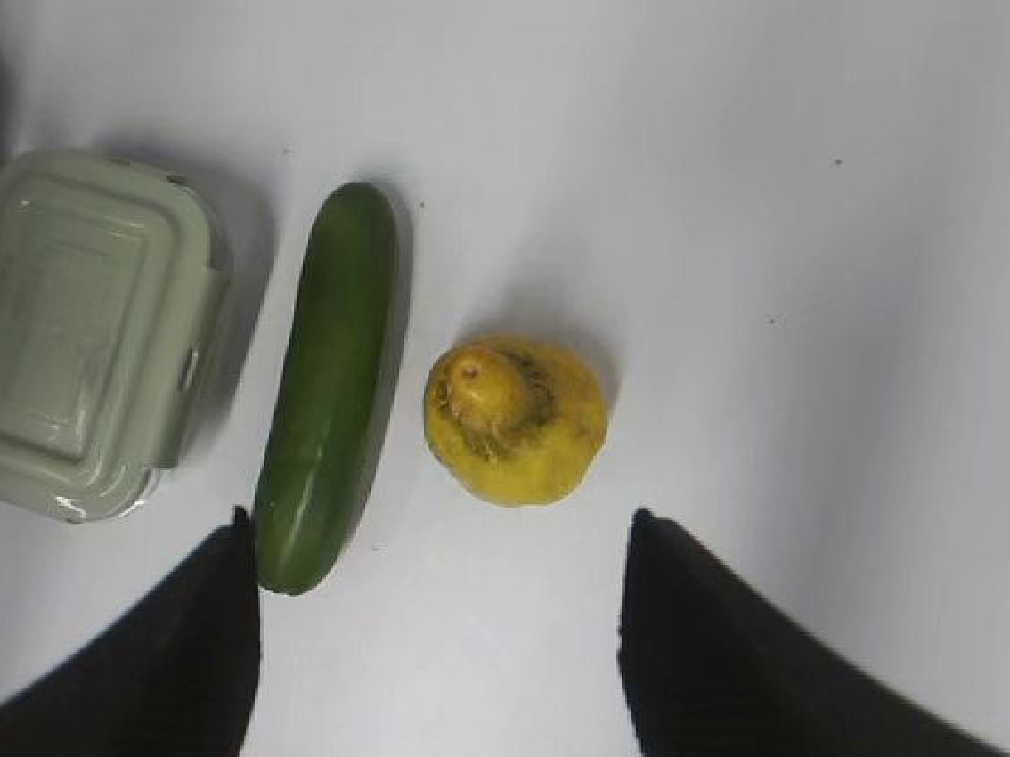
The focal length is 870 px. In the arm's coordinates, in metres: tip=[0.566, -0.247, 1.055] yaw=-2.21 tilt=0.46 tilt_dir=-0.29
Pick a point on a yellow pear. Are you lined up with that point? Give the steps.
Yellow pear: pixel (512, 405)
Where the gripper would land: (522, 466)
Gap right in the image ≈ -0.002 m
Gap up in the image ≈ 0.022 m
Image right, in the arm's axes = (cos(yaw), sin(yaw)) = (cos(-2.21), sin(-2.21)) = (-0.597, -0.803)
Image up, in the arm's axes = (-sin(yaw), cos(yaw)) = (0.803, -0.597)
Move = gap right * image right + gap up * image up = -0.002 * (-0.597, -0.803) + 0.022 * (0.803, -0.597) = (0.019, -0.012) m
New position = tip + move = (0.566, -0.247) + (0.019, -0.012) = (0.585, -0.259) m
Distance to move = sqrt(0.019^2 + (-0.012)^2) = 0.022 m
Lined up (within 0.02 m)? 0.022 >= 0.02, so no
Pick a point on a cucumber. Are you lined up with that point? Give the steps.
Cucumber: pixel (314, 471)
Where the gripper would land: (522, 466)
Gap right in the image ≈ -0.086 m
Gap up in the image ≈ -0.004 m
Image right, in the arm's axes = (cos(yaw), sin(yaw)) = (cos(-2.21), sin(-2.21)) = (-0.597, -0.803)
Image up, in the arm's axes = (-sin(yaw), cos(yaw)) = (0.803, -0.597)
Move = gap right * image right + gap up * image up = -0.086 * (-0.597, -0.803) + (-0.004) * (0.803, -0.597) = (0.048, 0.071) m
New position = tip + move = (0.566, -0.247) + (0.048, 0.071) = (0.614, -0.176) m
Distance to move = sqrt(0.048^2 + 0.071^2) = 0.086 m
Lined up (within 0.02 m)? 0.086 >= 0.02, so no
